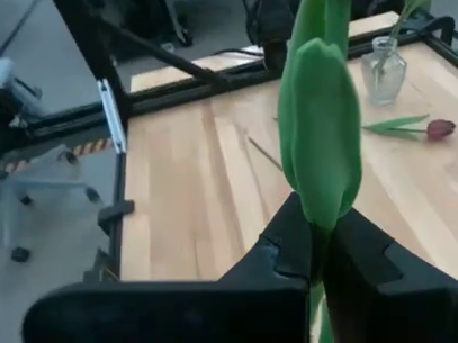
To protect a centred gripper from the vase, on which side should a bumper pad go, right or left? right
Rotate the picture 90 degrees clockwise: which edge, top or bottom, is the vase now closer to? bottom
